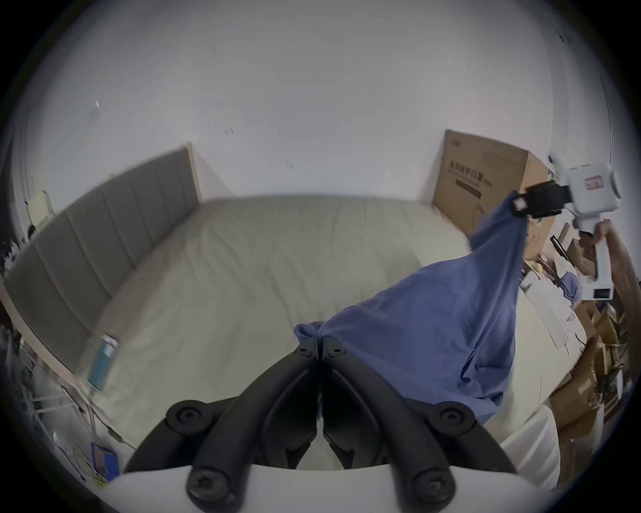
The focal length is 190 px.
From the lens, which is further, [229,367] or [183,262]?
[183,262]

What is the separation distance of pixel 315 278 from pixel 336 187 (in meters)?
0.723

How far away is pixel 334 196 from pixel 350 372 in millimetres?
1034

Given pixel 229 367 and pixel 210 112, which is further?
pixel 210 112

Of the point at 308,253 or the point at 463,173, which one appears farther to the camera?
the point at 463,173

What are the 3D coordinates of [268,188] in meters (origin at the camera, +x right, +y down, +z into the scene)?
(-0.307, -0.402, 1.042)

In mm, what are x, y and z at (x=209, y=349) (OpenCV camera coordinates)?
(-231, 193, 322)

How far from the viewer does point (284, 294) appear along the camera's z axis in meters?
0.456

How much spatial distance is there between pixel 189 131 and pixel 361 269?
120.1cm

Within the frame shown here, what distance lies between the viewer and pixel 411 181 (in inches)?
40.45

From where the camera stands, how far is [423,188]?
1.052 metres

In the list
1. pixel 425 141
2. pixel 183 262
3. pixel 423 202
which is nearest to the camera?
pixel 183 262

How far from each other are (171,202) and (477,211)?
1.489m

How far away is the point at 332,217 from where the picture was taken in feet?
2.627

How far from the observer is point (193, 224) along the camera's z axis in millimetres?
761

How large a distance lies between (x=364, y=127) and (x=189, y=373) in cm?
119.8

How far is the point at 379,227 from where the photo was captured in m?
0.745

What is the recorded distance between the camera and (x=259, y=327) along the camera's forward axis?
1.245 ft

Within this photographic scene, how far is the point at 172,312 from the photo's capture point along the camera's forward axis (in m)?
0.381

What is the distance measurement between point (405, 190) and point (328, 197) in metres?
0.495

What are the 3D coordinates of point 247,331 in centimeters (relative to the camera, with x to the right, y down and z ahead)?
(-15.6, 15.9, 36.8)

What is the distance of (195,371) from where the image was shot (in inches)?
10.89

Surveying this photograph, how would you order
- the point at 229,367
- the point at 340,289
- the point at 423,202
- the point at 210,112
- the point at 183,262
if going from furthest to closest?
1. the point at 423,202
2. the point at 210,112
3. the point at 183,262
4. the point at 340,289
5. the point at 229,367
